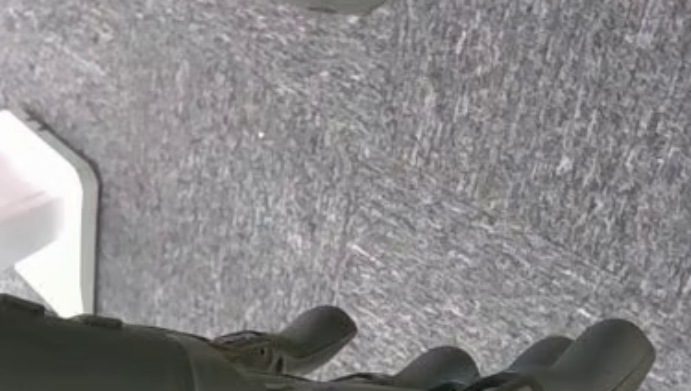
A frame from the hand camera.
> For this image, determine the depth of the point at <353, 283>.
90.5 cm.
> For this image, determine the depth of the point at <61, 286>.
136.8 cm.
> For this image, determine the depth of the point at <584, 50>.
64.2 cm.
> For this image, determine the depth of the point at <0, 172>.
132.8 cm.
> For this image, determine the depth of the point at <254, 135>.
97.2 cm.
> For this image, determine the depth of the point at <270, 185>.
97.1 cm.
> What's the camera depth reading for the point at <67, 277>?
134.6 cm.
> The point at <270, 185> is how far from the point at <254, 135>?
6.0 cm.
